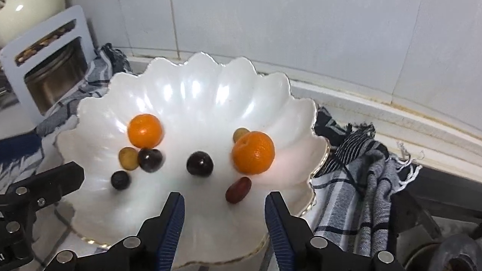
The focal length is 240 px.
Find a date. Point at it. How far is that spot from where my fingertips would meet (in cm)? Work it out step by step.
Where the fingertips would meet: at (226, 199), depth ~ 12.9 cm
Date: at (238, 191), depth ~ 22.6 cm
Forward = object depth - fingertip depth = 22.6 - 12.9 = 9.7 cm
Right of the fingertips ~ 1.3 cm
Down from the fingertips ~ 1.9 cm
Distance = sqrt(forward**2 + right**2 + down**2) = sqrt(9.7**2 + 1.3**2 + 1.9**2) = 10.0 cm
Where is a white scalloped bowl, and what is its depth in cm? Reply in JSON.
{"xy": [206, 86], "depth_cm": 32.5}
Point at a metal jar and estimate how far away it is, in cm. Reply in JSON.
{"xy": [53, 67], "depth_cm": 32.2}
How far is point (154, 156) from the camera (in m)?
0.250
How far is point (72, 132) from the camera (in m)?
0.233
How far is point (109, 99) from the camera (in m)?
0.284
